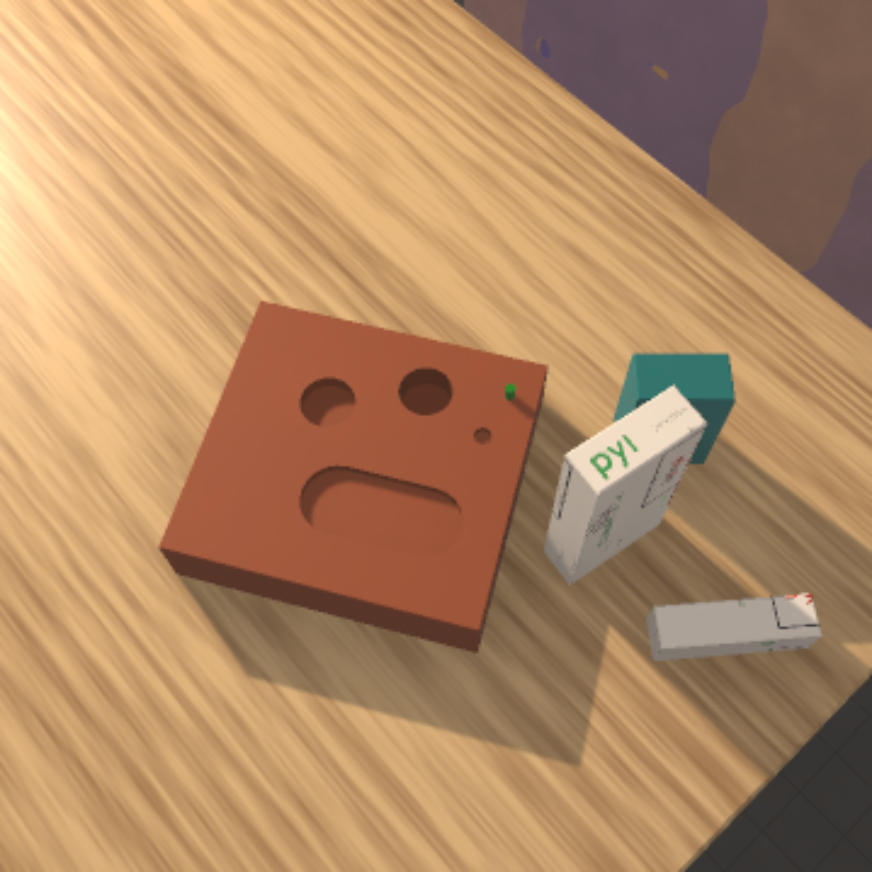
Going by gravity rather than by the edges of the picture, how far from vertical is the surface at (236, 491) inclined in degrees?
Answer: 90°
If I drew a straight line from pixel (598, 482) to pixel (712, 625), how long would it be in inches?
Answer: 4.5 inches
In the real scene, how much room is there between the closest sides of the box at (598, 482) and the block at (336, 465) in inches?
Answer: 0.8 inches
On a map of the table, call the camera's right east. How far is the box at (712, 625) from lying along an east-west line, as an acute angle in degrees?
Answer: 5°
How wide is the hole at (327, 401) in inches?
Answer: 1.1 inches
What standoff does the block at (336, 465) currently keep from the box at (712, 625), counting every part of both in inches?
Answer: 3.0 inches
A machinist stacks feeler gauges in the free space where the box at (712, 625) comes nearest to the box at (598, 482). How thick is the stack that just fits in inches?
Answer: 1.4 inches
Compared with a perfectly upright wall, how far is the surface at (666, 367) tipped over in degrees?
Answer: 89°
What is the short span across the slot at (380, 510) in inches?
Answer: 1.4 inches
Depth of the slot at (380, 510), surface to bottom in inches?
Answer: 0.2 inches
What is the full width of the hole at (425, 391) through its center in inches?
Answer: 1.1 inches
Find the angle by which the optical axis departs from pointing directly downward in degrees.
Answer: 27°
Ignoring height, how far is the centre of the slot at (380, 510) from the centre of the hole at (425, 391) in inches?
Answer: 2.7 inches
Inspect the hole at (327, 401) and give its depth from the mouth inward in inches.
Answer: 0.3 inches
